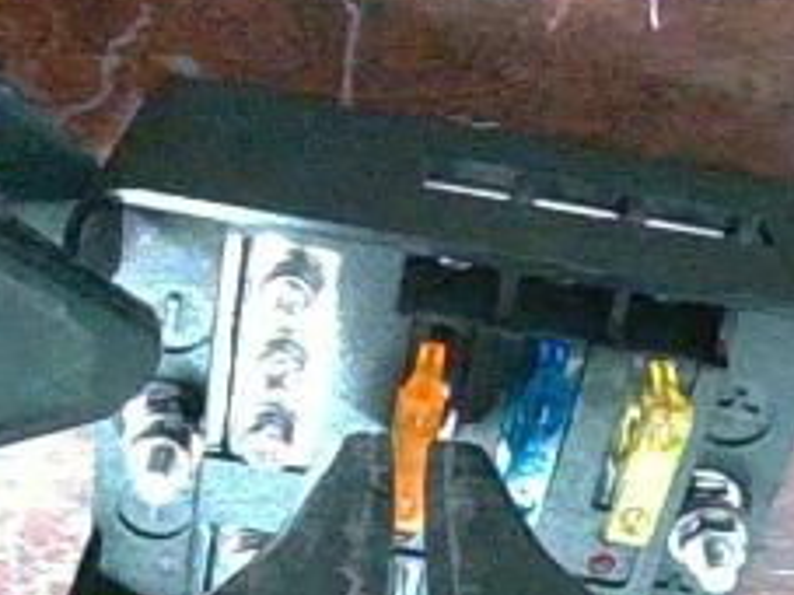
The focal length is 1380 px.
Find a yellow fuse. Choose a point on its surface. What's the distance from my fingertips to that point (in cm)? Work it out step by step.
Where the fingertips would meet: at (372, 461), depth ≈ 14.9 cm
Yellow fuse: at (662, 421), depth ≈ 14.8 cm
Ahead = object depth − fingertip depth = 14.8 − 14.9 = -0.1 cm
Right of the fingertips ≈ 3.1 cm
Down from the fingertips ≈ -0.4 cm
Total distance = √(ahead² + right² + down²) = √((-0.1)² + 3.1² + (-0.4)²) = 3.1 cm
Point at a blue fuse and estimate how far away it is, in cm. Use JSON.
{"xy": [536, 414], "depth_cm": 15.1}
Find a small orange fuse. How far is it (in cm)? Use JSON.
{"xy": [421, 407], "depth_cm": 15.0}
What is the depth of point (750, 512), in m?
0.17
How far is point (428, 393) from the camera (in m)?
0.15
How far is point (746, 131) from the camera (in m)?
0.16
